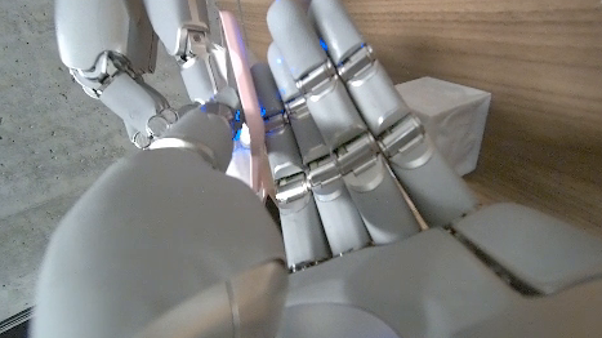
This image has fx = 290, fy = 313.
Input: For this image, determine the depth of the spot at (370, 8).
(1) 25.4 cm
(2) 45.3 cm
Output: 1
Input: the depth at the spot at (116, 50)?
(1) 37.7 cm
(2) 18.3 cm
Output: 2
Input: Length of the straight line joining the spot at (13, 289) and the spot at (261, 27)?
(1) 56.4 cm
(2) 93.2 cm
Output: 2
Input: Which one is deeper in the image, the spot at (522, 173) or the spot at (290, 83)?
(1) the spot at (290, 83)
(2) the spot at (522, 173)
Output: 2
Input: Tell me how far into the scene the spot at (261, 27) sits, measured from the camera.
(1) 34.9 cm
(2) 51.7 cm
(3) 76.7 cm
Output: 2
